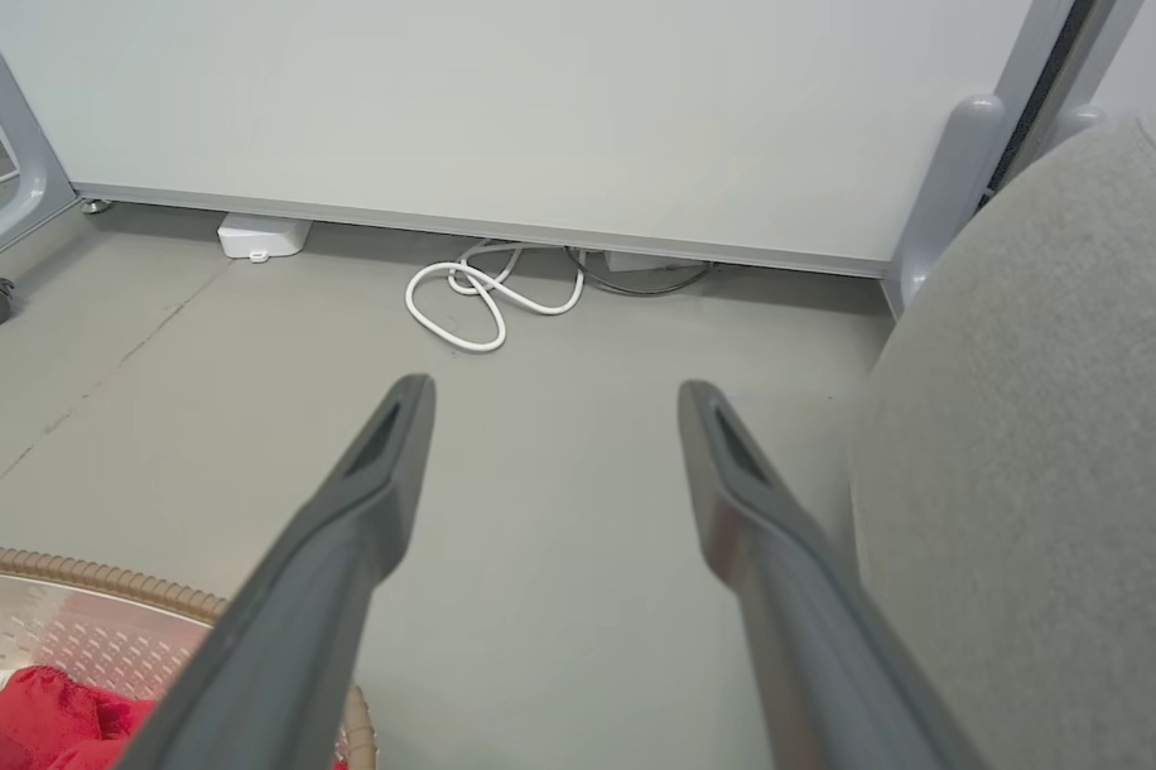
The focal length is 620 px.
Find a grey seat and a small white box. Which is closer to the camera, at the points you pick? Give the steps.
Grey seat: pixel (1112, 455), depth ≈ 16.6 cm
Small white box: pixel (259, 237), depth ≈ 73.4 cm
Depths: 16.6 < 73.4
Answer: grey seat
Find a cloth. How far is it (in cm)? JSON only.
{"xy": [1, 758], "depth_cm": 29.3}
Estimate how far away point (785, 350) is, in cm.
62.7
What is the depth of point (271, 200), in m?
0.691
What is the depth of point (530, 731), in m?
0.378
